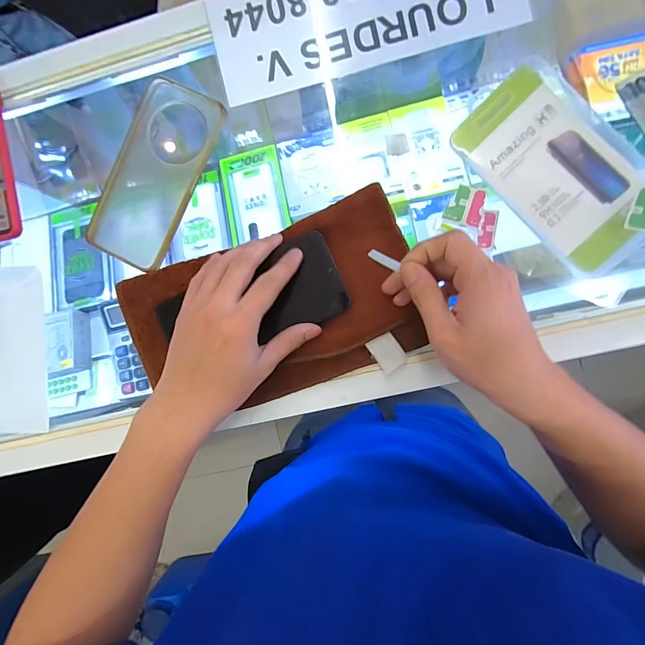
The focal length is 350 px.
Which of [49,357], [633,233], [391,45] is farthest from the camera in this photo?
[49,357]

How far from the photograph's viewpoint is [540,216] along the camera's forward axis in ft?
1.01

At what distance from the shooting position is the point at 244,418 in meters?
0.34

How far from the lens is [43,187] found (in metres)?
0.65

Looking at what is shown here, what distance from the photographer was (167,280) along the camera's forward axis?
341 millimetres

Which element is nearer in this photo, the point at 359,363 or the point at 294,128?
the point at 359,363

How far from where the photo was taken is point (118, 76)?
366 millimetres

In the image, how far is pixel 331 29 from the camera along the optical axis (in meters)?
0.33

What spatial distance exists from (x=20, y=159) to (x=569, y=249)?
833mm

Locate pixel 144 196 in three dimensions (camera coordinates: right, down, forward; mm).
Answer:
(-320, -228, 637)

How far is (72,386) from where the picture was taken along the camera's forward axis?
587mm

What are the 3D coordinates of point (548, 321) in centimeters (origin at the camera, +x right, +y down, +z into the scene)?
(20.4, -0.1, 31.8)

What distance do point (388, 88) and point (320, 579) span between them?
25.96 inches

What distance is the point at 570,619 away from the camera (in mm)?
184

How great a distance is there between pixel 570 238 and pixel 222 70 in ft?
1.16

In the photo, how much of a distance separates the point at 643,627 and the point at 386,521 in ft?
0.48

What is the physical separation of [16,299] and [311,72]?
1.228 ft

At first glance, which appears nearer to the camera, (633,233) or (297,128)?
(633,233)

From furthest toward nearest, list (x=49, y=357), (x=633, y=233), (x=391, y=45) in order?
1. (x=49, y=357)
2. (x=391, y=45)
3. (x=633, y=233)

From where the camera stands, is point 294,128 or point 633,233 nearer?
point 633,233

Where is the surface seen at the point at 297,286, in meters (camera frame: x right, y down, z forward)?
(-0.022, -0.032, 0.313)

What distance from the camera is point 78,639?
10.01 inches

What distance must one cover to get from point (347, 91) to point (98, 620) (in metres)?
0.71
